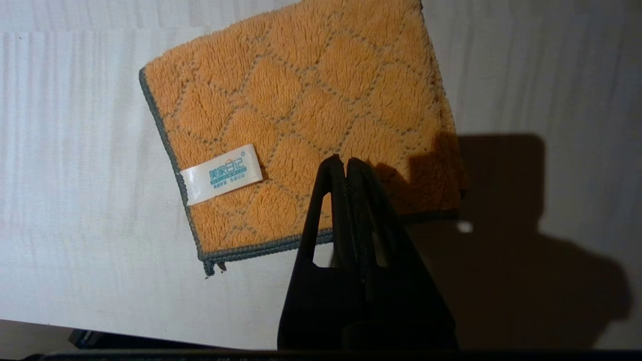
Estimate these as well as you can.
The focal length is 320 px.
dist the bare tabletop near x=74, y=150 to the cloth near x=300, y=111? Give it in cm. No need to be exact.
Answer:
Roughly 17 cm
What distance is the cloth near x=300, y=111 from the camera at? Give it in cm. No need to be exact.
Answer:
Roughly 18 cm
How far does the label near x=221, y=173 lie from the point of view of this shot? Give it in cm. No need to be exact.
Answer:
Roughly 19 cm
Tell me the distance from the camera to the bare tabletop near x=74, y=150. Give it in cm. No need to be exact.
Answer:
Roughly 22 cm
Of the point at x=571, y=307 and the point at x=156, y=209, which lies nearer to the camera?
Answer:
The point at x=571, y=307
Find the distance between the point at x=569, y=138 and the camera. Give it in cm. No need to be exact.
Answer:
Roughly 17 cm
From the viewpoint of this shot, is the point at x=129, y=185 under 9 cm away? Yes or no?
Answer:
No
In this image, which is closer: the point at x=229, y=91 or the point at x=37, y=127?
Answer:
The point at x=229, y=91
